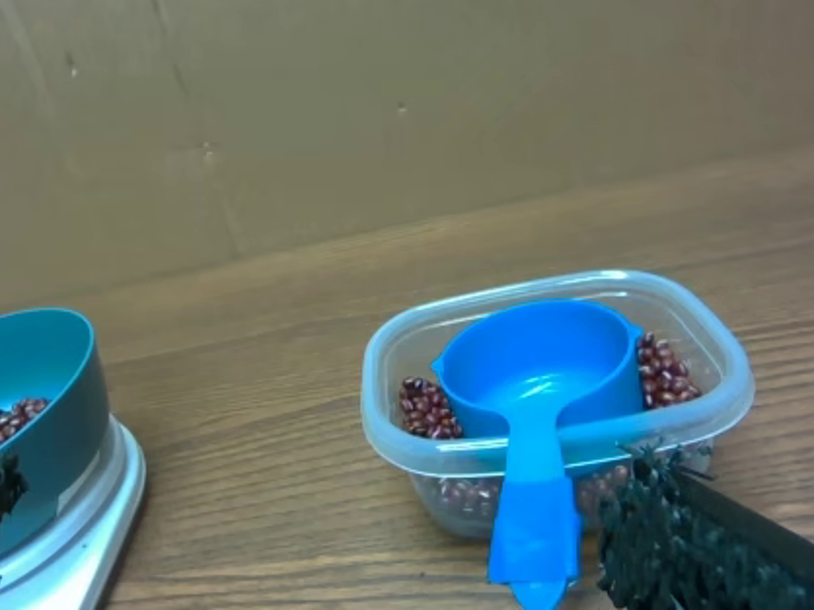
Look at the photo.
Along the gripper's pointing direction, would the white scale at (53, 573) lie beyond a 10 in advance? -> No
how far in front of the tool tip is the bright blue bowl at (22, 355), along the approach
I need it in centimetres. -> ~27.0 cm
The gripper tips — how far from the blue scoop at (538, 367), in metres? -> ~0.258 m
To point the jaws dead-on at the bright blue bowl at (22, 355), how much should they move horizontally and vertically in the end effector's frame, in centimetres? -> Left 19.0 cm; down 15.6 cm
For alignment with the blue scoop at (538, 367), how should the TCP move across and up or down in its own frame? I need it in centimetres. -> Right 11.4 cm; down 11.6 cm
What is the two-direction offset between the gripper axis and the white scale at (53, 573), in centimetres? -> Left 12.9 cm; down 19.8 cm
